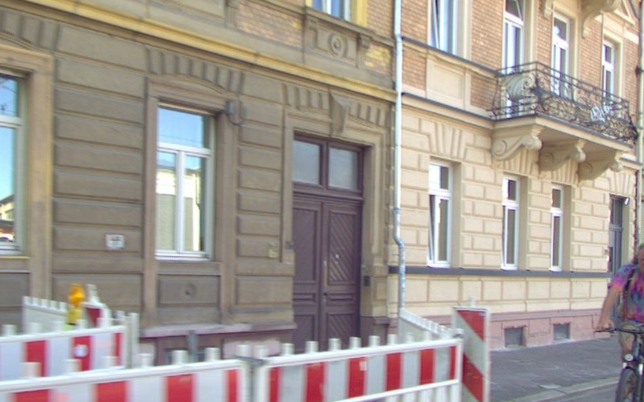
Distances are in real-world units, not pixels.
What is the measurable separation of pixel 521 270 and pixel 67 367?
11.3 m

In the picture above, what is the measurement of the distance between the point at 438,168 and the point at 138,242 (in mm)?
7056

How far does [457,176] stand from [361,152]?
8.47ft

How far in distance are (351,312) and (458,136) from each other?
3866 mm

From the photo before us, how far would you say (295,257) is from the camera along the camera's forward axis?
1044 cm

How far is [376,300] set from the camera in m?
11.3

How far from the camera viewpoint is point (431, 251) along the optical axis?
1287 centimetres

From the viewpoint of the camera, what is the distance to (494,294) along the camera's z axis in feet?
45.5

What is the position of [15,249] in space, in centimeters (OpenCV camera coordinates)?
(-331, 48, 735)

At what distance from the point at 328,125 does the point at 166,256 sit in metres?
3.35

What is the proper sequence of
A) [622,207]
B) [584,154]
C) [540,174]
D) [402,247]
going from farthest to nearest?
1. [622,207]
2. [584,154]
3. [540,174]
4. [402,247]

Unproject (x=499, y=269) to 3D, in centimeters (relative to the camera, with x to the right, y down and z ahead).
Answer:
(333, 127, 1390)

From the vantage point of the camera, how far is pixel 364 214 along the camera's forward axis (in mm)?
11504

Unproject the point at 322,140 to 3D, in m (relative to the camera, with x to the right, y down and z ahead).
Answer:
(-0.01, -0.86, 10.94)

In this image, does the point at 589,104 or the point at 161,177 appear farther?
the point at 589,104

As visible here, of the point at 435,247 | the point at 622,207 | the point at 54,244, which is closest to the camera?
the point at 54,244

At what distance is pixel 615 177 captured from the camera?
1800cm

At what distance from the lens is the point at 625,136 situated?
16.0 meters

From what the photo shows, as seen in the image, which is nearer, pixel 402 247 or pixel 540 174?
pixel 402 247

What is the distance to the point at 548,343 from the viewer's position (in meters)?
14.8

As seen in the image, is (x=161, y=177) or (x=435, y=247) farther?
(x=435, y=247)

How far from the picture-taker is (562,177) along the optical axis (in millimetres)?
16230

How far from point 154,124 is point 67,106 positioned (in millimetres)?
1465
